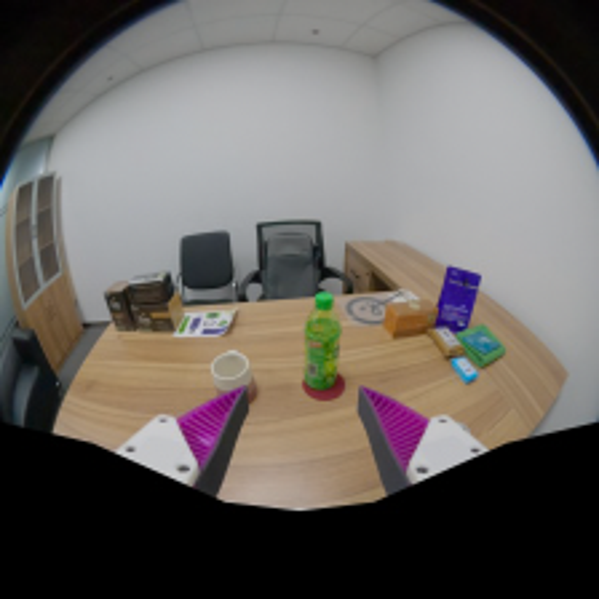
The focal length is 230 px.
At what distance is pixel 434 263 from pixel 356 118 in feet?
4.239

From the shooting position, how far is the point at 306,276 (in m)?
1.332

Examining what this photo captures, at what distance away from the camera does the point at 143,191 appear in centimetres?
137.8

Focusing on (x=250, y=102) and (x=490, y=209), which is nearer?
(x=490, y=209)

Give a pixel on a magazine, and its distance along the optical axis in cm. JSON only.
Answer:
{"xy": [204, 324], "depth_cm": 65.6}

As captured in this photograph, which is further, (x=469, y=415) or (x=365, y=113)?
(x=365, y=113)

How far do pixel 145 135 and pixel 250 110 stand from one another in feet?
2.848

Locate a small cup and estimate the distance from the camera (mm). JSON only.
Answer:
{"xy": [231, 367], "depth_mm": 441}

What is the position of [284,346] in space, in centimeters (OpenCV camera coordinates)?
(-4.1, 12.0, 57.6)

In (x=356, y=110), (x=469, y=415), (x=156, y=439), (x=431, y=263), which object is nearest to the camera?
(x=156, y=439)

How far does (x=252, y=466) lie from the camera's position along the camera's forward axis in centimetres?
29.4

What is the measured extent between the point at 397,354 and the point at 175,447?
0.552m

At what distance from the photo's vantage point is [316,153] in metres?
1.515

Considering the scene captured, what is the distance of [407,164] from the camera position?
1.304 m

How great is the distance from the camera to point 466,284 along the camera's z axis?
0.549m

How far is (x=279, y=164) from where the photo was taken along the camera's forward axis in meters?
1.516

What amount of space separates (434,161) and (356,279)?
2.957 feet

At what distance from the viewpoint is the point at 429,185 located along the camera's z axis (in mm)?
1154

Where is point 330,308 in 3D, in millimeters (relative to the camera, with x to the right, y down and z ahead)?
(48, 17, 379)
